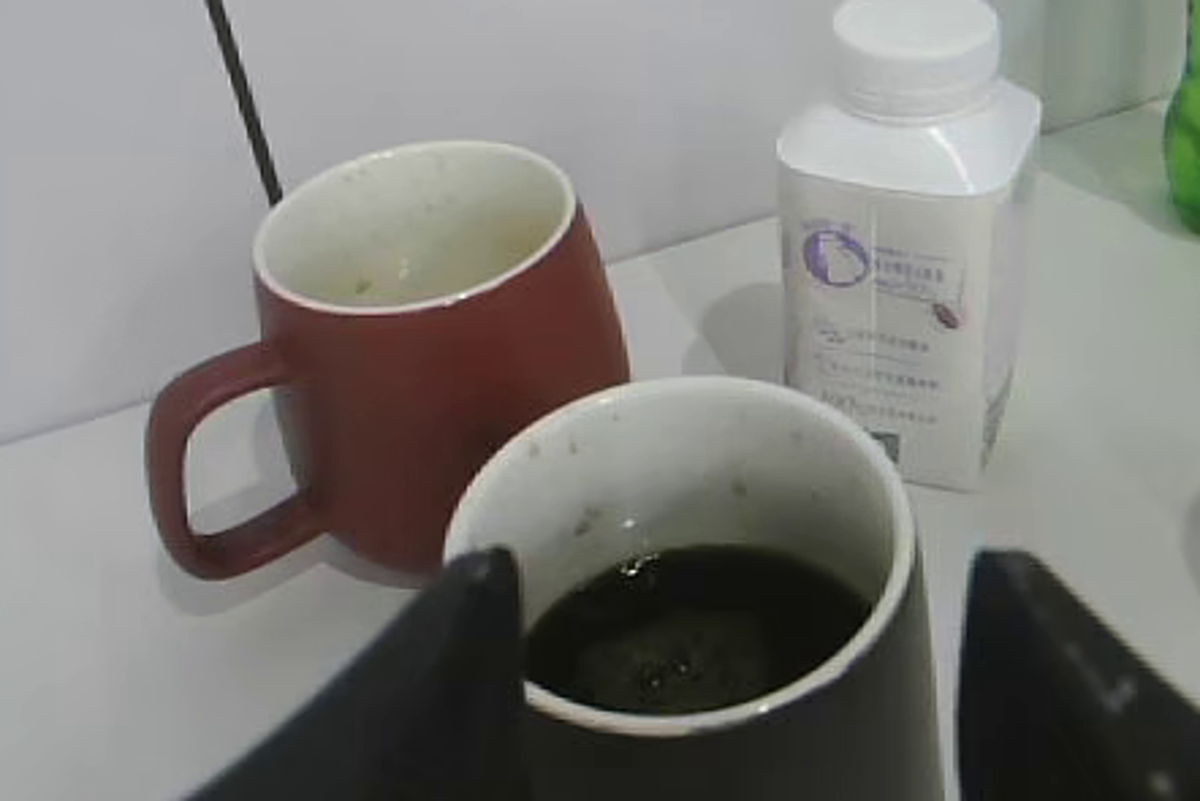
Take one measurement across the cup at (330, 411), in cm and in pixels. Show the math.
Actual span ≈ 12.8 cm
Opposite edges: (178, 561), (567, 178)
Span in pixels = √((567 - 178)² + (561 - 178)²) = 546 px
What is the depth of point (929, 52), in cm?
29.7
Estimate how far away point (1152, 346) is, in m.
0.389
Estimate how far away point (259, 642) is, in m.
0.324
